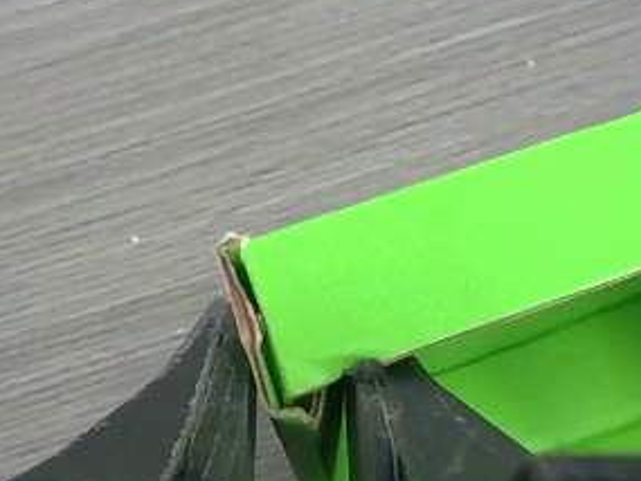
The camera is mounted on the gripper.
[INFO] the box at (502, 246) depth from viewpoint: 11.7 cm.
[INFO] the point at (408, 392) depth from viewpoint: 10.6 cm.
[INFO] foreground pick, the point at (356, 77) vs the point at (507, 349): The point at (507, 349).
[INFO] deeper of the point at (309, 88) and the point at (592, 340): The point at (309, 88).
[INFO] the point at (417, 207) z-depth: 12.2 cm.
